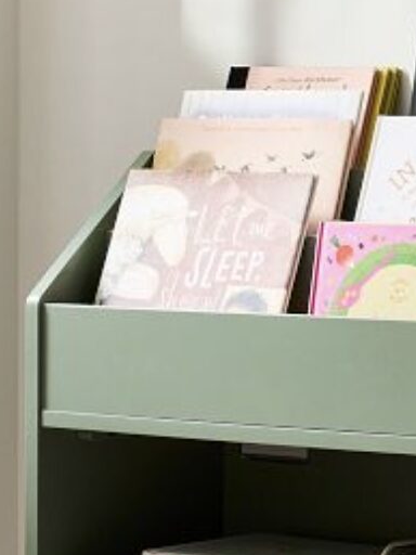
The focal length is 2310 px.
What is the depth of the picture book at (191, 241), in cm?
287.1
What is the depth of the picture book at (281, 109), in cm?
299.4
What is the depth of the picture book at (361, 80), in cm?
296.3
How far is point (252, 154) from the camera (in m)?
2.949
